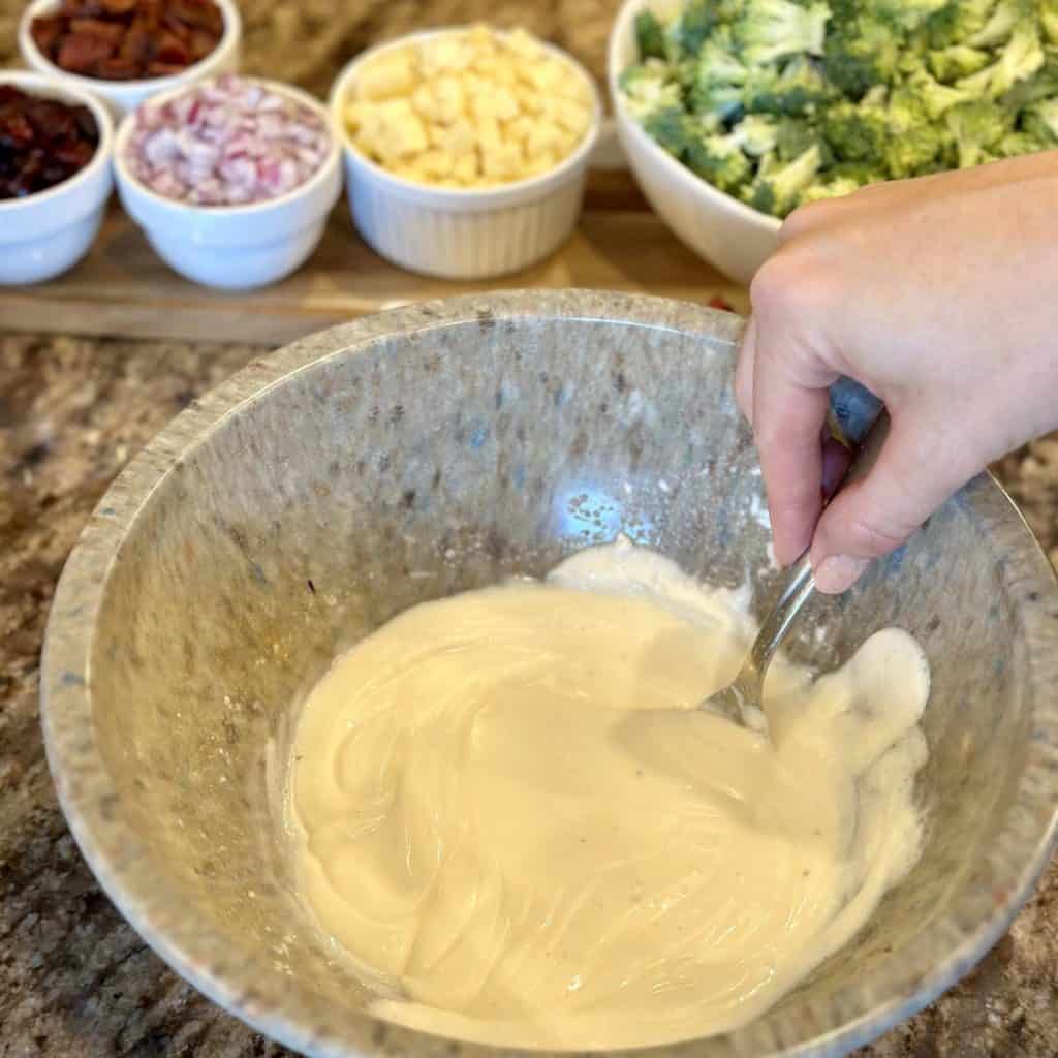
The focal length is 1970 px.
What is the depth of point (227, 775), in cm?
56.0
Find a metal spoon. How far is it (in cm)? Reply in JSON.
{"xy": [800, 581], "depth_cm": 58.4}
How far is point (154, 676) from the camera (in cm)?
53.9
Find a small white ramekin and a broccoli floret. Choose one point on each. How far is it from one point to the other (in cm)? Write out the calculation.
Small white ramekin: pixel (463, 212), depth ≈ 72.8 cm
Broccoli floret: pixel (786, 89), depth ≈ 70.4 cm
Offset in the image plane ≈ 12.3 cm
Depth offset = 72.8 - 70.4 = 2.4 cm
Total distance = √(offset in the image plane² + depth offset²) = √(12.3² + 2.4²) = 12.5 cm
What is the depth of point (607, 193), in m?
0.79
